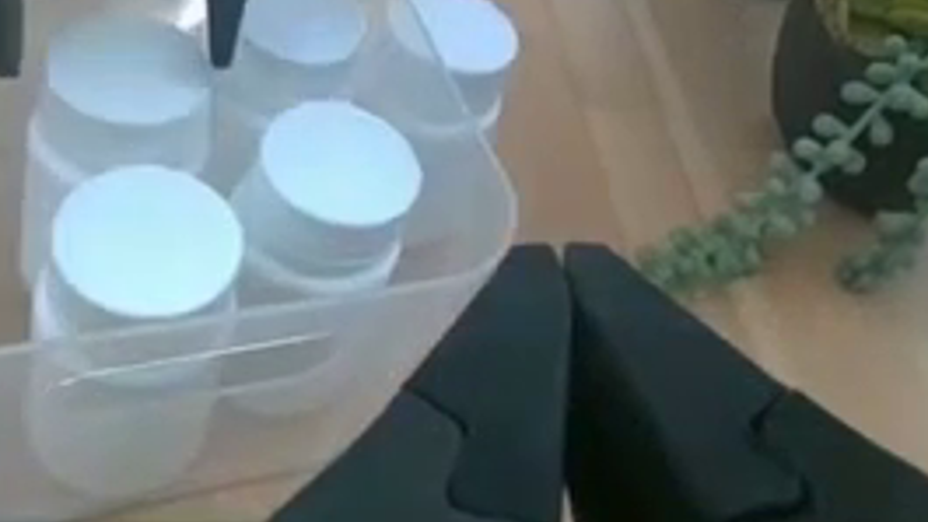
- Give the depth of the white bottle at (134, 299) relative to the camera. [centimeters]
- It's 20.5 cm away.
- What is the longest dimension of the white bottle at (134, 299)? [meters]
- 0.068 m, roughly.
